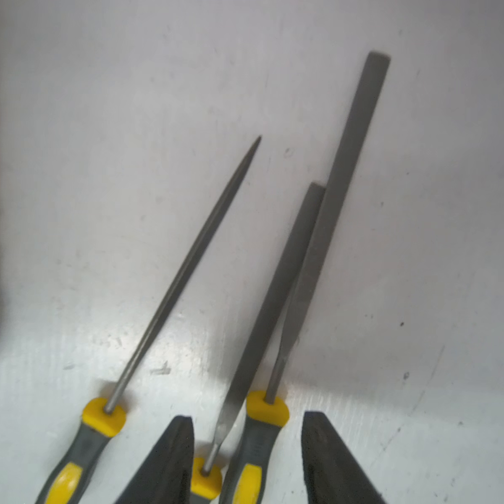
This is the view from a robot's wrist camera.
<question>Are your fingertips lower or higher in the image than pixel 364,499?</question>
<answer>Higher.</answer>
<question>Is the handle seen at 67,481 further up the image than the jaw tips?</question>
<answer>No.</answer>
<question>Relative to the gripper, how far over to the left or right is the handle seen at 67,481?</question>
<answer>Left by 6.5 centimeters.</answer>
